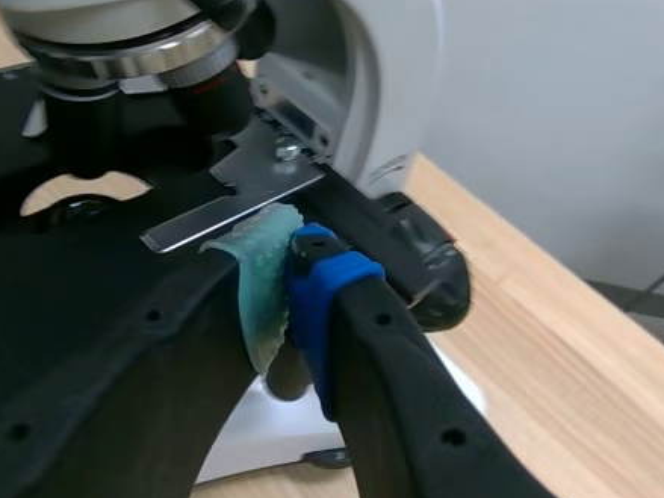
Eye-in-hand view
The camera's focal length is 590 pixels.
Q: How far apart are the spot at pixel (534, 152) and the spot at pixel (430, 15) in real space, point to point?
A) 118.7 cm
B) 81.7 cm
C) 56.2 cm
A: A
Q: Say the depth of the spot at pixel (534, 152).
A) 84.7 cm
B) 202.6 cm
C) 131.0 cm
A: C
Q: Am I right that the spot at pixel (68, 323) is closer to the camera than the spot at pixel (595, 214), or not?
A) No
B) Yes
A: B
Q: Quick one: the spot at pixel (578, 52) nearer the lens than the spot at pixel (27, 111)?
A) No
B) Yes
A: A
